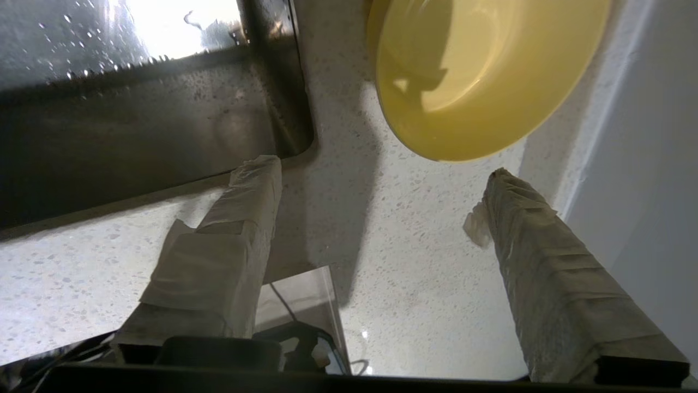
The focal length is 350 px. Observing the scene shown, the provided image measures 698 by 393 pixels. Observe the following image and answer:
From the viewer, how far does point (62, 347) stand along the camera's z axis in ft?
0.83

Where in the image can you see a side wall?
(643, 164)

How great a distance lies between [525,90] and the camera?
0.21 metres

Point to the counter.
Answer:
[414, 246]

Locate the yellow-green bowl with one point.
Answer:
[480,70]

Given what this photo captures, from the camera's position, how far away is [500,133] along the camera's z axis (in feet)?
0.68
